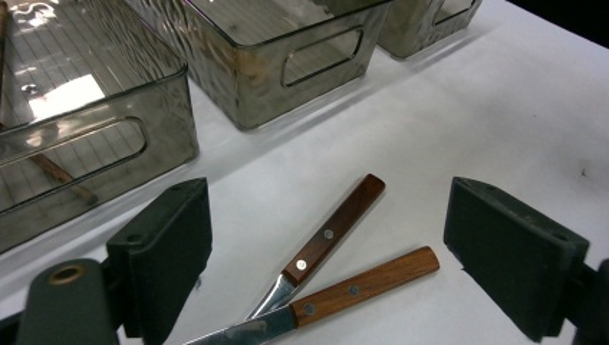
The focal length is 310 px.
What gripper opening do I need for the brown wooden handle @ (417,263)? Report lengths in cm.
1.3
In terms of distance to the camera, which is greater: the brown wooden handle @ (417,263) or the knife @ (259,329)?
brown wooden handle
